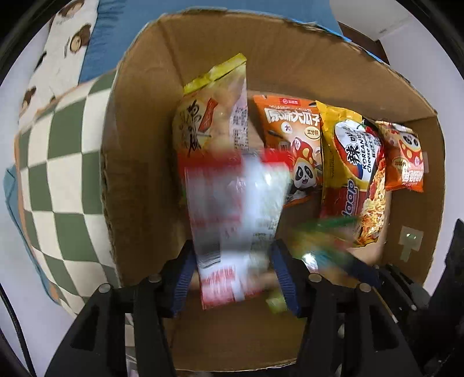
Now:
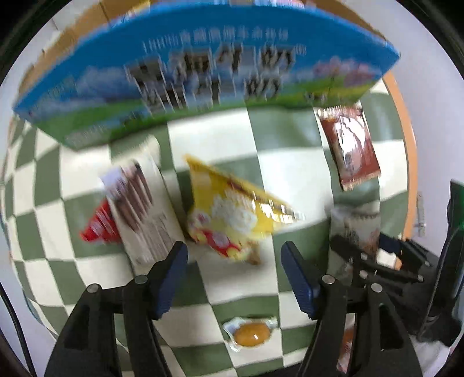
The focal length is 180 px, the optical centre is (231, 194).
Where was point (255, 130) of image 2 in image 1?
hidden
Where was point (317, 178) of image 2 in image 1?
hidden
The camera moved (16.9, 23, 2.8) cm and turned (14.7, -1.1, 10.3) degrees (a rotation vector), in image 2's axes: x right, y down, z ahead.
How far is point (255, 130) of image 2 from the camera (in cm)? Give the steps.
Same point in image 1: hidden, so can't triangulate
Estimated depth ≈ 15.6 cm
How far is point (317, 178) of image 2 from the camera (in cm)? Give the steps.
Same point in image 1: hidden, so can't triangulate
Estimated depth ≈ 16.0 cm
